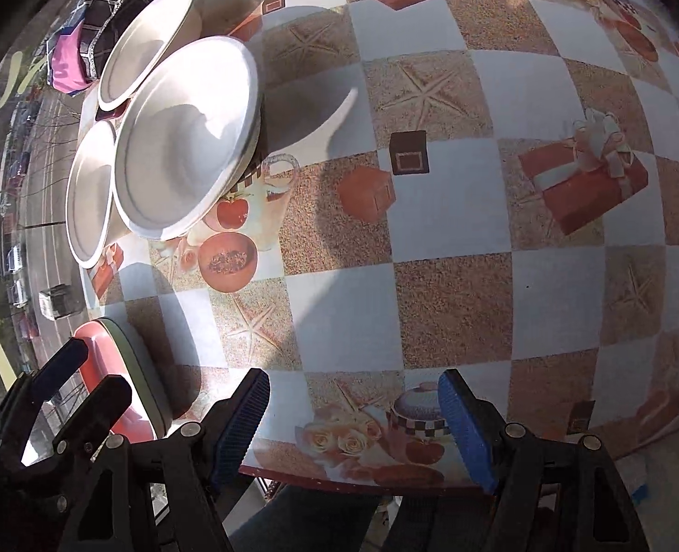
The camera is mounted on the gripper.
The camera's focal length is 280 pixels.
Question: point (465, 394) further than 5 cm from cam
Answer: Yes

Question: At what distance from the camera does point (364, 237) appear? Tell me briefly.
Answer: Its depth is about 15.1 cm.

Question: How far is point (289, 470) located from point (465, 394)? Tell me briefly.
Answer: ~18.9 cm

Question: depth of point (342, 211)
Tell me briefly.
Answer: Point (342, 211) sits about 15.2 cm away.

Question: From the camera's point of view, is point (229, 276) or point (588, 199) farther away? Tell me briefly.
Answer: My answer is point (229, 276).

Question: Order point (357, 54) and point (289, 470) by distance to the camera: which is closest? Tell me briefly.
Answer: Point (357, 54) is in front.

